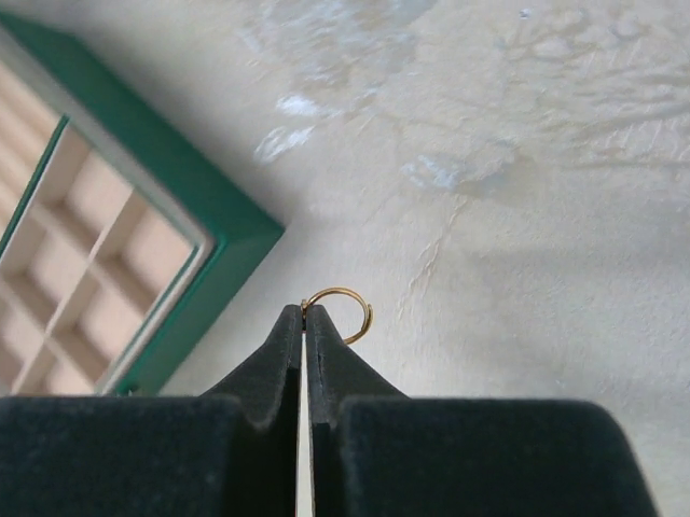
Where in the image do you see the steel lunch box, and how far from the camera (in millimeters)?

I don't see any steel lunch box in this image.

